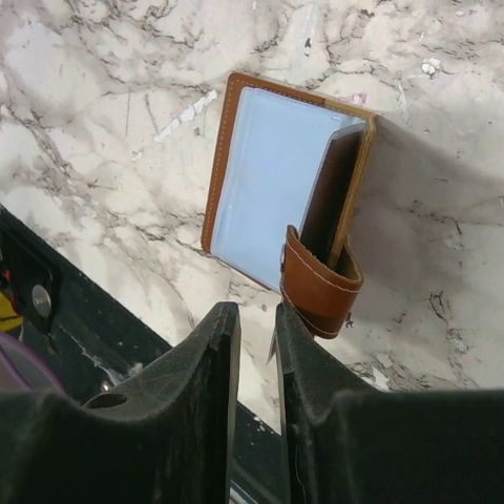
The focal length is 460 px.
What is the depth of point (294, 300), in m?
0.16
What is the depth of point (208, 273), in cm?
28.4
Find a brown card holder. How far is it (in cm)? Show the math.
Position in the image: (296, 137)
Opposite edges: (277, 290), (308, 92)
Size in the image = sqrt((308 - 277)**2 + (290 - 92)**2) = 200 px
Actual size ~ 9.9 cm
Depth = focal length * actual size / size in the image = 460 * 9.9 / 200 = 22.8 cm
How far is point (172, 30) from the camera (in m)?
0.27
